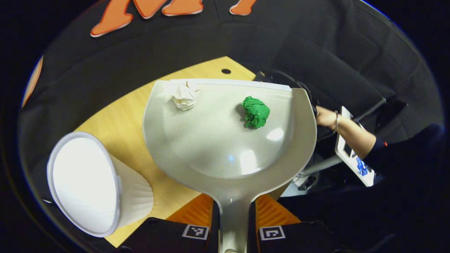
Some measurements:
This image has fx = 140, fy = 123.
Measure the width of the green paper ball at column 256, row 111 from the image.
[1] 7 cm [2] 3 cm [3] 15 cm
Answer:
[2]
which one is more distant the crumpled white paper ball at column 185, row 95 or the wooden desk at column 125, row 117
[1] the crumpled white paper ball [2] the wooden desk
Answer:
[2]
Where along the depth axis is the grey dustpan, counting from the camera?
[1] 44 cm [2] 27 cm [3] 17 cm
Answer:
[3]
